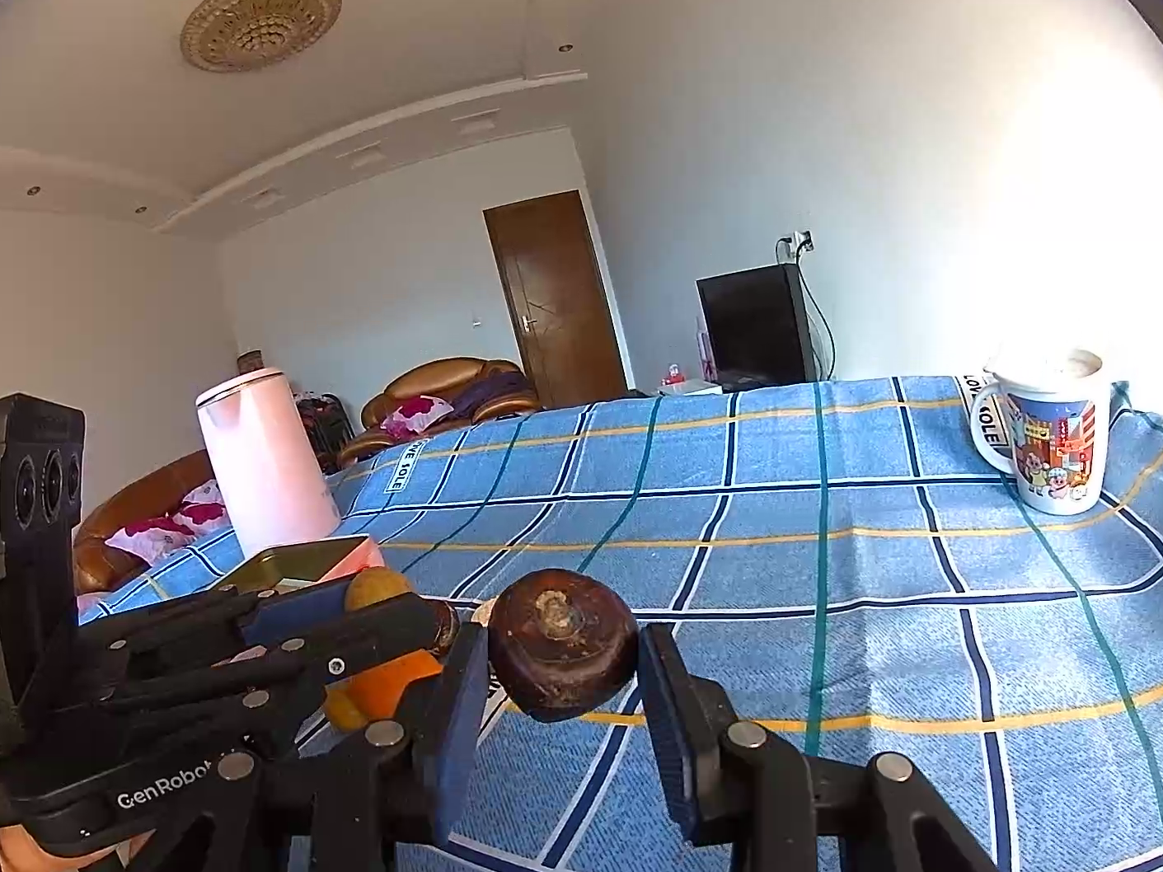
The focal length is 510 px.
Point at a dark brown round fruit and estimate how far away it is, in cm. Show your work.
Position in the image: (560, 631)
Edges: (520, 578), (601, 703)
Span in pixels = √((601 − 520)² + (703 − 578)²) = 149 px
Real span ≈ 3.6 cm
Depth = focal length × real span / span in pixels = 510 × 3.6 / 149 = 12.3 cm
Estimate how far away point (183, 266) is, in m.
3.11
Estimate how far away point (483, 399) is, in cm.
367.2
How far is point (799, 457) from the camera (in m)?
0.37
